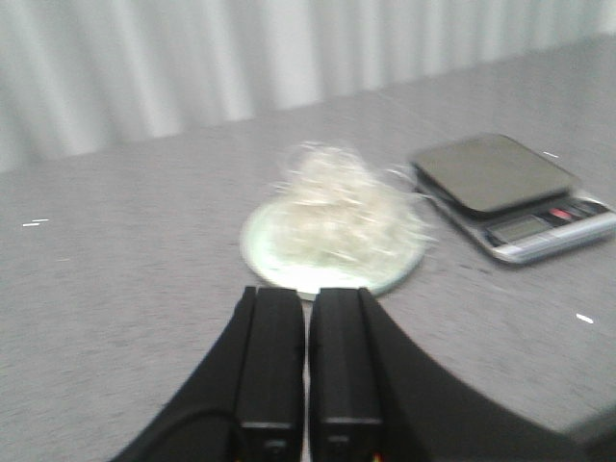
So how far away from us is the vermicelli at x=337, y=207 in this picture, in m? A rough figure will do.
0.45 metres

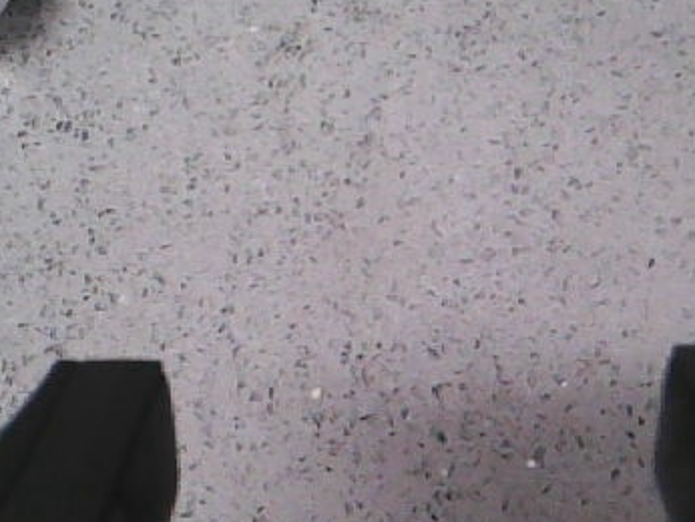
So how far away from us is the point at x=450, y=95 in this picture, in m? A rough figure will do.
0.27 metres

